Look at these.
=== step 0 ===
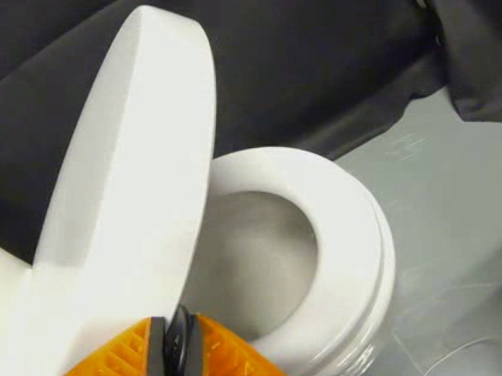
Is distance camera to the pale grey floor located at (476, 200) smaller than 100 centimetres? Yes
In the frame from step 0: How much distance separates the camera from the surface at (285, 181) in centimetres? 41.0
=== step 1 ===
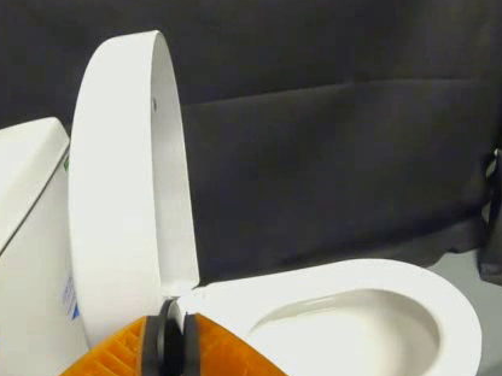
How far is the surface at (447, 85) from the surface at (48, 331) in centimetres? 94.1
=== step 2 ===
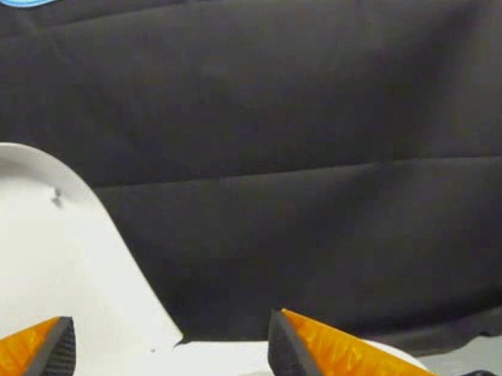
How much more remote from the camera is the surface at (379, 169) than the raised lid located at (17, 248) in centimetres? 40.3
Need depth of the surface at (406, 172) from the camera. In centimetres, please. 78.5
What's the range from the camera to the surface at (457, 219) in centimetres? 82.3
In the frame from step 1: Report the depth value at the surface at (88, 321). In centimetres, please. 13.2
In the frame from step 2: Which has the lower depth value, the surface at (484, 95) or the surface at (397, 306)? surface at (484, 95)
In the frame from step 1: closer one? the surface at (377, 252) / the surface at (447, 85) surface at (447, 85)
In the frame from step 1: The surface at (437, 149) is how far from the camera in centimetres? 92.5
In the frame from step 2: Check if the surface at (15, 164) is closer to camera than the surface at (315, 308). Yes
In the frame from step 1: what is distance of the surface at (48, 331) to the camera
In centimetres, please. 29.4
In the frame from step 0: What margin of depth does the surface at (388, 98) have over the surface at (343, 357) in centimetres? 66.8
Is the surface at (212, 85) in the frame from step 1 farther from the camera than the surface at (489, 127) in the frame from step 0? No
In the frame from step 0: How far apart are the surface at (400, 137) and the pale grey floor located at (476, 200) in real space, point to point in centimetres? 29.3
